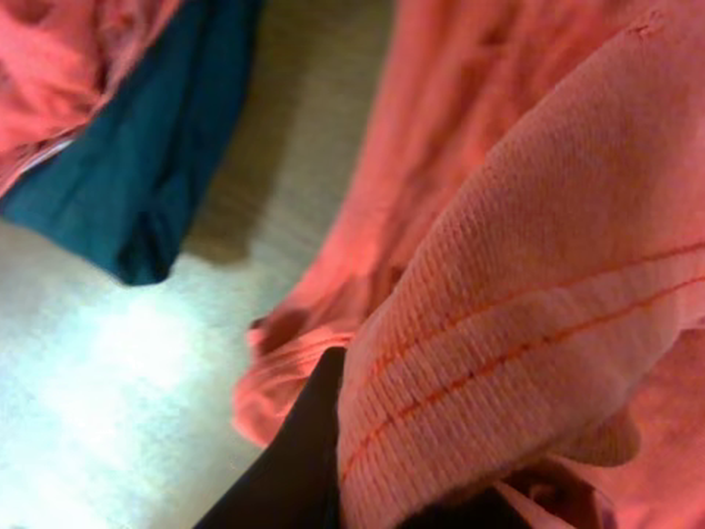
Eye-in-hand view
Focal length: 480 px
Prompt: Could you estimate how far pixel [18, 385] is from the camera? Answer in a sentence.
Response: The camera is 34.3 cm from pixel [18, 385].

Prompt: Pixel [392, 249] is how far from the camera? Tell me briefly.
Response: 23.5 cm or so.

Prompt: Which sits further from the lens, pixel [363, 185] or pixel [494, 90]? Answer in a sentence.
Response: That's pixel [363, 185].

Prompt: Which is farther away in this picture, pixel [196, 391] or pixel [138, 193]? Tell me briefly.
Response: Pixel [196, 391], I'd say.

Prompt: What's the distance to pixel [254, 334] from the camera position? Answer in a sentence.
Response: Its depth is about 24.7 cm.

